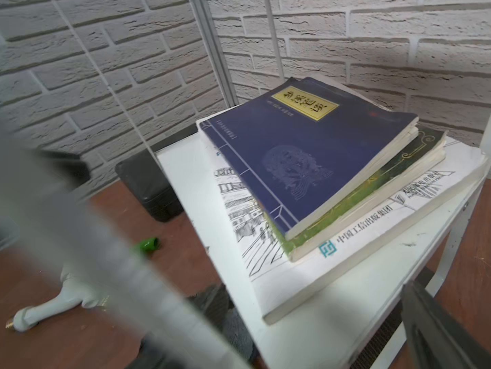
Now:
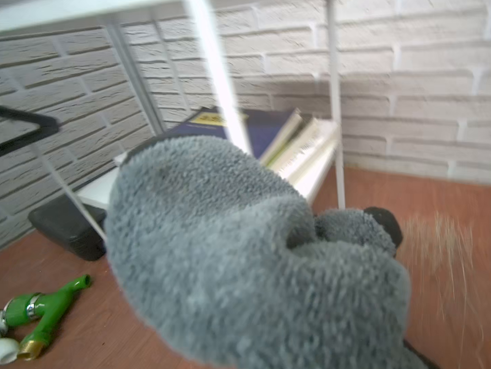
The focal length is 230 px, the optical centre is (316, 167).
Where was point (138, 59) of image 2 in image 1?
[213, 15]
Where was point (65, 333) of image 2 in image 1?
hidden
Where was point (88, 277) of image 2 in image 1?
[156, 240]
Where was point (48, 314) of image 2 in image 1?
hidden
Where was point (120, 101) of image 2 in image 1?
[195, 60]
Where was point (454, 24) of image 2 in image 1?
out of view
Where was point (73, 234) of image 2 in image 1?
[146, 196]
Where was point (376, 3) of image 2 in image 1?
out of view
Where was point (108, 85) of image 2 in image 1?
[185, 42]
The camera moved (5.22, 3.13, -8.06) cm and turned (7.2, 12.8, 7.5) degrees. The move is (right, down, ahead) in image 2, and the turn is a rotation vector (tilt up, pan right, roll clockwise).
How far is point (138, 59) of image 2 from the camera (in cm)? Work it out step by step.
Match in image 1: (213, 15)
Lens distortion: small, but non-square pixels can throw off triangulation
Estimated depth ≈ 64.7 cm
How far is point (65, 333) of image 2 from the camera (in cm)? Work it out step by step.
Match in image 1: hidden, so can't triangulate
Estimated depth ≈ 33.9 cm
